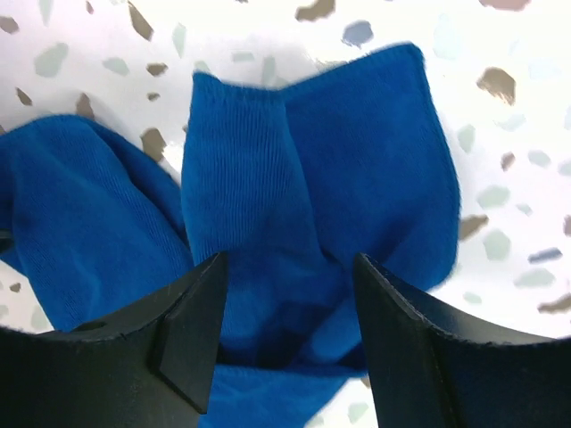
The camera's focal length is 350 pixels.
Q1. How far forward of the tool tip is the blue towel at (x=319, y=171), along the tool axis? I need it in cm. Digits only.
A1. 5.2

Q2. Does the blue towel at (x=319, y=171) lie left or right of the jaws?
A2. right

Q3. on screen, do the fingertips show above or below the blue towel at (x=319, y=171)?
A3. below

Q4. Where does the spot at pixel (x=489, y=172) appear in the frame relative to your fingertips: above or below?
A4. above

